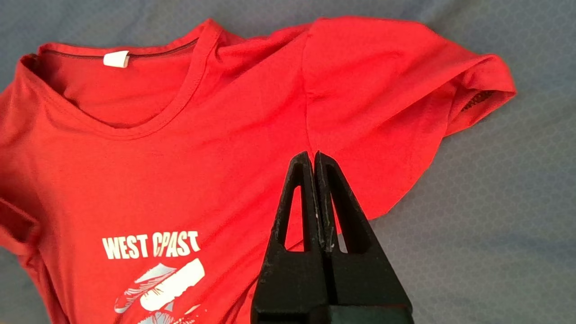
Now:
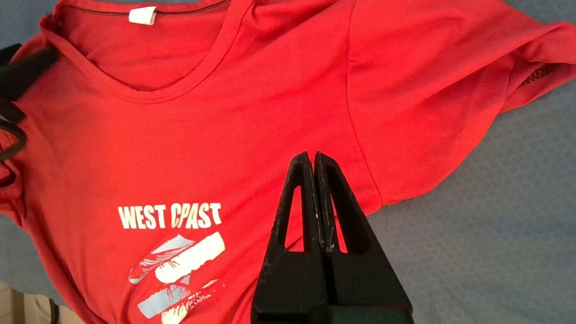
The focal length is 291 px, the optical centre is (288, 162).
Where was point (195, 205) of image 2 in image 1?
[174, 234]
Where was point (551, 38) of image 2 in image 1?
[483, 67]
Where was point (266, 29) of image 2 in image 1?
[229, 68]
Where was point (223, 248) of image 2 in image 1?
[203, 274]
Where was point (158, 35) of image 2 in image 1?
[132, 76]
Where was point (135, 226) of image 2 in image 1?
[119, 256]
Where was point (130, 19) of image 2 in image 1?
[105, 62]
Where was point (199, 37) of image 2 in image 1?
[169, 77]
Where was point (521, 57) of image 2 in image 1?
[461, 84]
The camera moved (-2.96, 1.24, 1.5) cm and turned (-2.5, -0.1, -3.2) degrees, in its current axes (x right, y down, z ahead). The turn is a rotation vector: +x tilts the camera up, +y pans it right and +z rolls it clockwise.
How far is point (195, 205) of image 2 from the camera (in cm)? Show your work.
In image 1: (174, 234)
Lens distortion: small
With the camera's turn undone = (174, 234) rotated by (2.5, 0.1, 3.2) degrees = (172, 214)
Shift in x = 172 - 195 = -23 px
Pixels from centre = 172 - 288 = -116 px
Depth = (focal length * move right - pixels from centre * move ahead) / shift = (291 * (-2.96) - (-116) * 1.5) / (-23) = (-861.36 - (-174)) / (-23) = -687.36 / (-23) = 29.9 cm
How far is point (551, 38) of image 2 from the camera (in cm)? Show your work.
In image 1: (483, 67)
Lens distortion: small
With the camera's turn undone = (483, 67) rotated by (2.5, 0.1, 3.2) degrees = (492, 64)
Shift in x = 492 - 551 = -59 px
Pixels from centre = 492 - 288 = 204 px
Depth = (focal length * move right - pixels from centre * move ahead) / shift = (291 * (-2.96) - 204 * 1.5) / (-59) = (-861.36 - 306) / (-59) = -1167.36 / (-59) = 19.8 cm
